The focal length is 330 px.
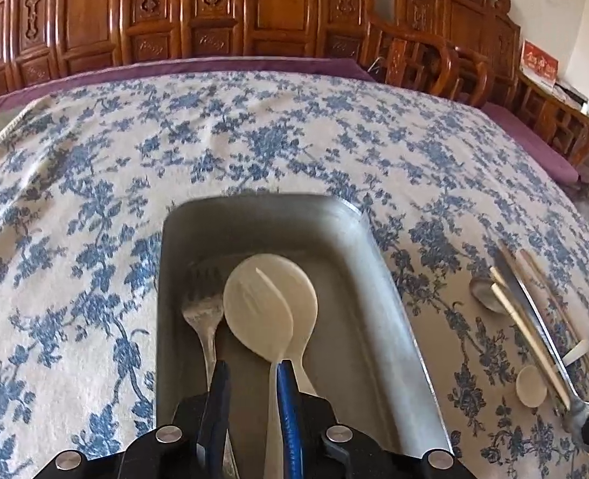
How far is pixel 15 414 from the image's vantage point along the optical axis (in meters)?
0.13

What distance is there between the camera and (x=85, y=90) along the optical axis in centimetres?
48.1

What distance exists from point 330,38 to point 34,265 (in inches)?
48.85

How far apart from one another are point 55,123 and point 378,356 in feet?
1.68

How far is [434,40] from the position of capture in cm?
70.7

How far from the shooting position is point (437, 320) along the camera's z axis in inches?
8.93

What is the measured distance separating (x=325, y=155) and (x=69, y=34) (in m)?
1.21

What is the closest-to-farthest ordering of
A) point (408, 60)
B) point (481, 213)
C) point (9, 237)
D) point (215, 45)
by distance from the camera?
1. point (9, 237)
2. point (481, 213)
3. point (408, 60)
4. point (215, 45)

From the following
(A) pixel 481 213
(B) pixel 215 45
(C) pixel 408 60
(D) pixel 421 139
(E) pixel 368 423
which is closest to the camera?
(E) pixel 368 423

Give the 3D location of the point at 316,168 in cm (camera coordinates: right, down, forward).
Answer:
(2.4, -7.4, 33.9)

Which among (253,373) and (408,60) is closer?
(253,373)

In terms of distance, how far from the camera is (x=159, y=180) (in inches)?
11.64

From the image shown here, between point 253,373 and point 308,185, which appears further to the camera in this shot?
point 308,185

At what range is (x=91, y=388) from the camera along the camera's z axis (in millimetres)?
153

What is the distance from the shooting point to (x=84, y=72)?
0.96m

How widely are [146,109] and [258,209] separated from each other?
320 millimetres

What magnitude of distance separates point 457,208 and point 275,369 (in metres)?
0.28

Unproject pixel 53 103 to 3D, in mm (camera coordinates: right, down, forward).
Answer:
(-413, -266, 442)

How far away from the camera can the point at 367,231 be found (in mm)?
201

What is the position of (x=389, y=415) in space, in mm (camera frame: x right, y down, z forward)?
(58, 99, 168)

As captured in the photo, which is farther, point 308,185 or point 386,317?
point 308,185

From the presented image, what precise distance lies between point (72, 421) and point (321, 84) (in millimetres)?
601

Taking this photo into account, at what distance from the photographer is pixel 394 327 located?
16.7 centimetres
